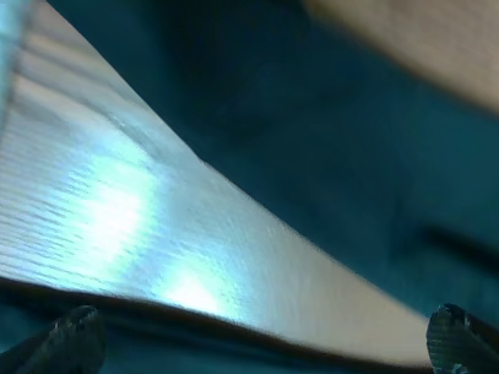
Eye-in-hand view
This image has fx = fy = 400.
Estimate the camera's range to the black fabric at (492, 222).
22.9 cm

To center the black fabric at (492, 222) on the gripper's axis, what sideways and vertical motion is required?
Right by 13.0 cm; down by 4.8 cm

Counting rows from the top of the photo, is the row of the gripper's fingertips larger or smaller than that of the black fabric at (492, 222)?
Larger

